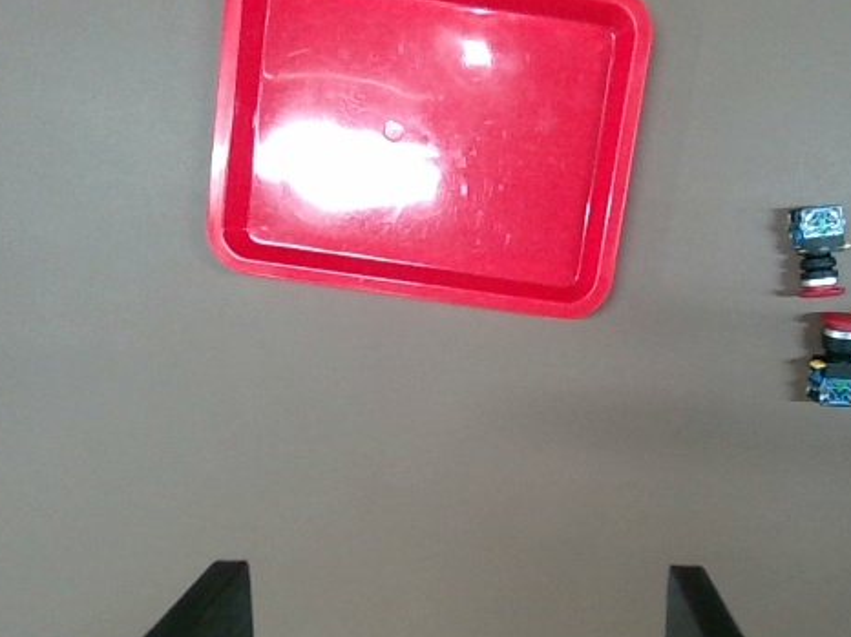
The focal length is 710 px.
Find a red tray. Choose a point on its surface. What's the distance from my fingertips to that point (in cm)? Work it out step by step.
Where the fingertips would meet: pixel (459, 607), depth ≈ 16.4 cm
Red tray: pixel (431, 121), depth ≈ 58.8 cm
Ahead = object depth - fingertip depth = 58.8 - 16.4 = 42.4 cm
Right of the fingertips ≈ -5.0 cm
Down from the fingertips ≈ -24.4 cm
Distance = √(ahead² + right² + down²) = √(42.4² + (-5.0)² + (-24.4)²) = 49.2 cm
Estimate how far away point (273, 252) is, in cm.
59.7
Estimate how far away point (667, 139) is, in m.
0.596
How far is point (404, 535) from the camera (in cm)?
64.9
